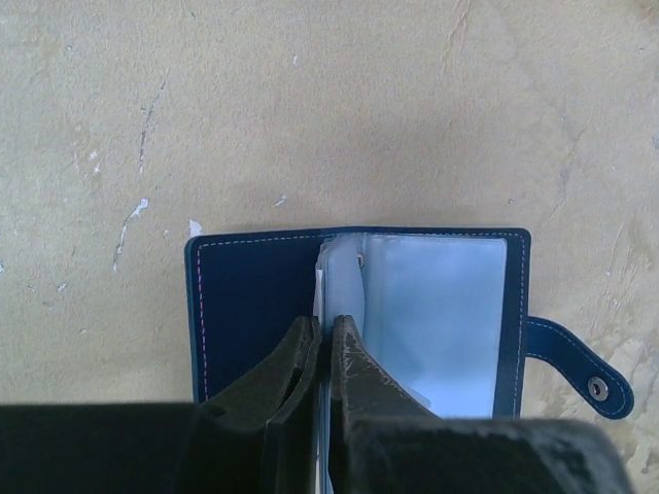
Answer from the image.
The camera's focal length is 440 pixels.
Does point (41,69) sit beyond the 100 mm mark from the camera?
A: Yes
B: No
A: Yes
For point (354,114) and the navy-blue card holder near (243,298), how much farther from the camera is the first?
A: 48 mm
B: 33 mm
B: 33 mm
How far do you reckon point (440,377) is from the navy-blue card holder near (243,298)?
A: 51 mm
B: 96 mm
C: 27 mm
B: 96 mm
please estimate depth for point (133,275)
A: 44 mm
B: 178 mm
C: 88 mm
B: 178 mm
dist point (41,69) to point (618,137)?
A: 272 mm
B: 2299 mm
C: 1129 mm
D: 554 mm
A: 272 mm
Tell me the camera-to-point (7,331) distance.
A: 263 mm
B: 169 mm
B: 169 mm
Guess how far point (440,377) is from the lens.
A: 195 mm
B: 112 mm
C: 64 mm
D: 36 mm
A: 195 mm
